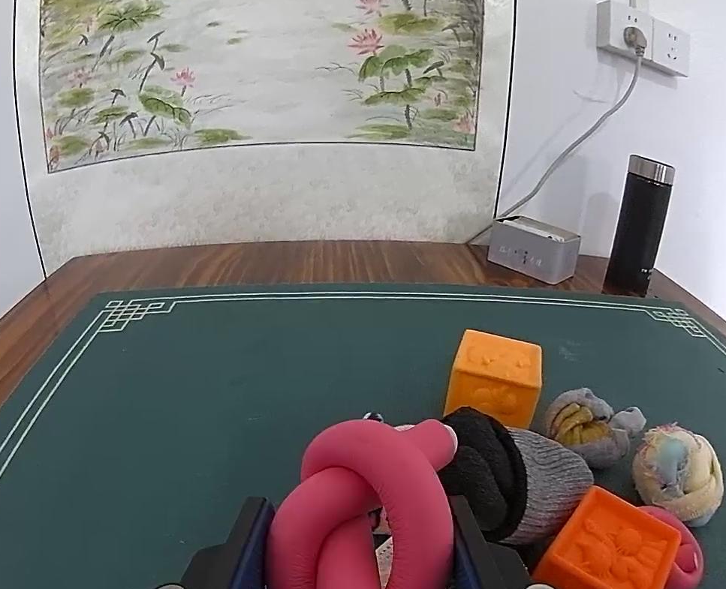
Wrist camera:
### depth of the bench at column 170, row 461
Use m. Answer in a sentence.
From the lens, the bench at column 170, row 461 is about 0.251 m away.

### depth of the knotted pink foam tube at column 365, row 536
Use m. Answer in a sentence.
From the lens, the knotted pink foam tube at column 365, row 536 is about 0.097 m away.

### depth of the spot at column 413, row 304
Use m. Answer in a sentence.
From the lens, the spot at column 413, row 304 is about 0.472 m away.

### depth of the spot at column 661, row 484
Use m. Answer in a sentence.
From the lens, the spot at column 661, row 484 is about 0.203 m away.

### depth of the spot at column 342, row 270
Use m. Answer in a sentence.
From the lens, the spot at column 342, row 270 is about 0.563 m away.

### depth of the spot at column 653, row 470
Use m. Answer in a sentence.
From the lens, the spot at column 653, row 470 is about 0.210 m away.

